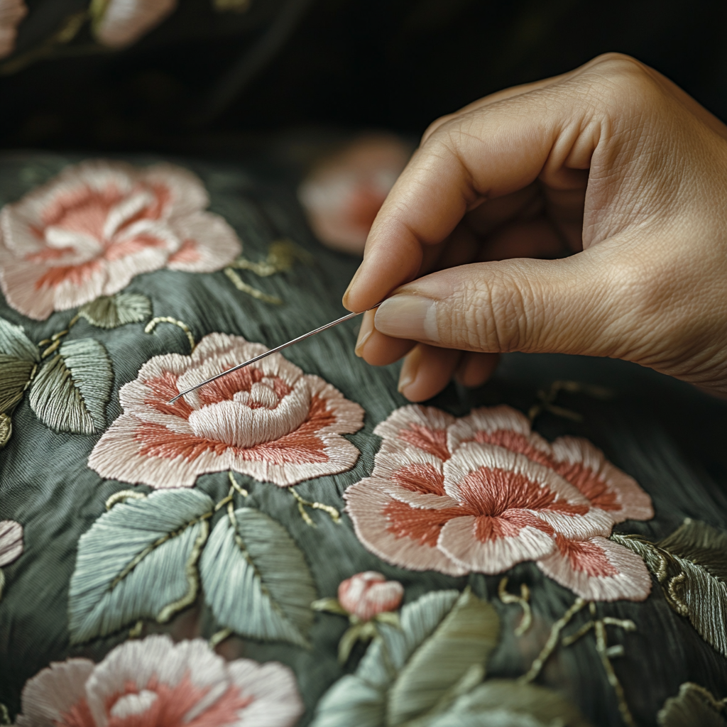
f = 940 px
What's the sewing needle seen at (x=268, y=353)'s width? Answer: about 0.1 centimeters
